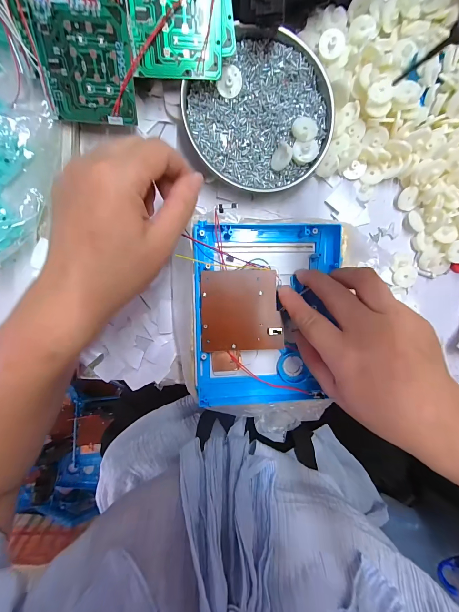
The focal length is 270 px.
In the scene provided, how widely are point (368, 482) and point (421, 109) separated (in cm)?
43.8

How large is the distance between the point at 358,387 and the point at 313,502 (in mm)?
111

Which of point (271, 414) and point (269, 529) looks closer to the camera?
point (269, 529)

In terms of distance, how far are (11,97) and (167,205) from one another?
18.5cm

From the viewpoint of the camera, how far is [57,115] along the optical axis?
0.232m

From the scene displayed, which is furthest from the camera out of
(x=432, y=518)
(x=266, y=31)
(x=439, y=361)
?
(x=432, y=518)

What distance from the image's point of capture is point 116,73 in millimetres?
217

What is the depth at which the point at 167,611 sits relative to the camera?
149 millimetres

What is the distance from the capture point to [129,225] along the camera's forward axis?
0.158m

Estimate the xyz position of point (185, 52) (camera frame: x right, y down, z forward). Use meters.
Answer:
(-0.035, -0.200, 0.216)

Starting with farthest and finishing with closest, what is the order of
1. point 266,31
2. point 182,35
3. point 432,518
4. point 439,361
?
point 432,518 → point 266,31 → point 182,35 → point 439,361

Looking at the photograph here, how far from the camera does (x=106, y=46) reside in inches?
8.20

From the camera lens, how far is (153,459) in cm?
31.7

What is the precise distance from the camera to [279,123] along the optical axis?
26.0cm

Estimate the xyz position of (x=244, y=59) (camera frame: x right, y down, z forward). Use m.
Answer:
(0.013, -0.220, 0.245)

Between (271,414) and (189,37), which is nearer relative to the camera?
(189,37)

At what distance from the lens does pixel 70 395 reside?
0.624 meters

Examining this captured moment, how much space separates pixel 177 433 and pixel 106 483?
109 mm

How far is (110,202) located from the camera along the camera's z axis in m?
0.149

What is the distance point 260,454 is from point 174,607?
0.426 ft

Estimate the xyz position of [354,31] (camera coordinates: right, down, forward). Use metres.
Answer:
(0.116, -0.257, 0.256)

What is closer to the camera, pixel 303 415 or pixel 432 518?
pixel 303 415

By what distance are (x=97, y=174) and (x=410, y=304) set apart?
31.7 cm
